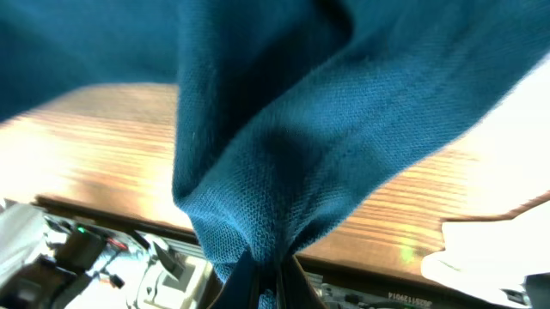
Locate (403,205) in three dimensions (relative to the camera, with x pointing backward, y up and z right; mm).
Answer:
(-224, -42, 106)

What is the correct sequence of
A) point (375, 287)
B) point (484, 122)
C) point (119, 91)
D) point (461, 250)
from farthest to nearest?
point (375, 287)
point (461, 250)
point (119, 91)
point (484, 122)

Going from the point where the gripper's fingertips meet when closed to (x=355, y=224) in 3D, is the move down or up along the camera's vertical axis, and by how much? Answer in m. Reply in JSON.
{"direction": "down", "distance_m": 0.033}

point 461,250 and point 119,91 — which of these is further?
point 461,250

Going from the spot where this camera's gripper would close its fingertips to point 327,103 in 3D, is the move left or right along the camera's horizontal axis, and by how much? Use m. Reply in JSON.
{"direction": "right", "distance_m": 0.028}

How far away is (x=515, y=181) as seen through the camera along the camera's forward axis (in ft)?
0.57

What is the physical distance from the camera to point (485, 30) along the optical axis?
0.385ft

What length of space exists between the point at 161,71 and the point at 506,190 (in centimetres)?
24.2

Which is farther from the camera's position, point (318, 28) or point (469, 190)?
point (469, 190)

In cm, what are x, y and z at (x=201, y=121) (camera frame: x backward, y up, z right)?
(-15.5, 1.8, -3.9)

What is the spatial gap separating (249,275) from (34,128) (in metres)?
0.36

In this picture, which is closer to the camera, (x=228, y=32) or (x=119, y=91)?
(x=228, y=32)

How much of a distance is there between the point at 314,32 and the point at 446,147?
10.7cm

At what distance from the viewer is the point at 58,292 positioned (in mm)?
385

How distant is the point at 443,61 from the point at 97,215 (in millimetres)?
552

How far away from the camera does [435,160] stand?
0.589 ft

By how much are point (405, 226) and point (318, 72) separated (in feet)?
0.57

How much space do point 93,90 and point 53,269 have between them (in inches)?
13.46

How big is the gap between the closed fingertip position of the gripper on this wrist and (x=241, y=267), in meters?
0.03

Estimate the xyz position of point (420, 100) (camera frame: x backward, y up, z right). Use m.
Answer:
(-0.141, 0.027, 0.075)

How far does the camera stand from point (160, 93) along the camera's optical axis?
0.21 metres

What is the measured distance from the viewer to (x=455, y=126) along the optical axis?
14.6 cm

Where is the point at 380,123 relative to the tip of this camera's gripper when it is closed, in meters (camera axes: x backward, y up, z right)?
(-0.054, 0.051, 0.058)

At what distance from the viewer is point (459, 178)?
18.6cm

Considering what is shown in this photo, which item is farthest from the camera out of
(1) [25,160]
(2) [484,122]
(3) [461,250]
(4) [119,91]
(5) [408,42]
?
(1) [25,160]

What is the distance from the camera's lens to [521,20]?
4.35 inches

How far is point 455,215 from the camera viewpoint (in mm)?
214
